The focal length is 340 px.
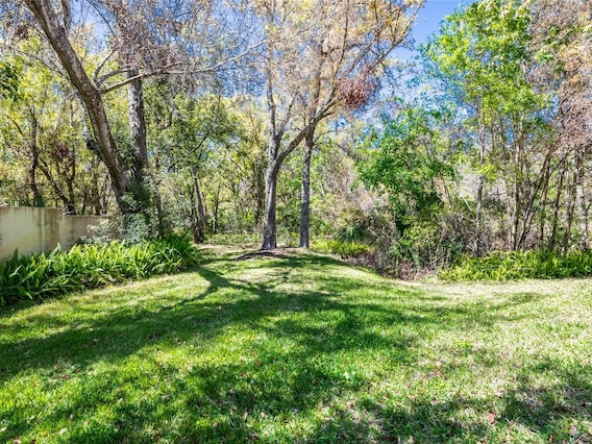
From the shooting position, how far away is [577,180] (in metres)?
8.64

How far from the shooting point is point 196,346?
3.69m

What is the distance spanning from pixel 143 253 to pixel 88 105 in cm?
340

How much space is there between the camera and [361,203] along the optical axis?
15610mm

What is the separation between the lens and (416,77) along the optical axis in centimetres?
1050

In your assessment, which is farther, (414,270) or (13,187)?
(13,187)

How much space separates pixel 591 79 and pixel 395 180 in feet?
15.4

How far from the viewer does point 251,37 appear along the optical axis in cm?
813

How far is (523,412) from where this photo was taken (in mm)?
2459

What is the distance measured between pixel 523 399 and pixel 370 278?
531 cm

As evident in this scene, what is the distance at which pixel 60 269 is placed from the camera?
247 inches

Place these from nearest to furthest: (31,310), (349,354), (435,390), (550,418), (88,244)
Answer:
(550,418) → (435,390) → (349,354) → (31,310) → (88,244)

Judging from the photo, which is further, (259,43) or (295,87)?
(295,87)

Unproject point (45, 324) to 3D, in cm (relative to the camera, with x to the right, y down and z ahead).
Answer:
(-341, 140, 453)

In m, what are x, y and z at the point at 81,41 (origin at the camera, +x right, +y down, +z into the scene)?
(-5.40, -4.56, 8.41)

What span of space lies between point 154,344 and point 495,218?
31.9 feet

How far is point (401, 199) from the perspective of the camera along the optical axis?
10.4 metres

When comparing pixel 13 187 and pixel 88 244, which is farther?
pixel 13 187

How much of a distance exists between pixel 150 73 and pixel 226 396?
642 cm

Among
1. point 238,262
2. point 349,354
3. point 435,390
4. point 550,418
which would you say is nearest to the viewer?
point 550,418

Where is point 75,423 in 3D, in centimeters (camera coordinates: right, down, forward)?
(-158, 144, 239)

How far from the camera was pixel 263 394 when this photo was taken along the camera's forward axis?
2.79m

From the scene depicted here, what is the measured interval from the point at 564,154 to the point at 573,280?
2.89 m
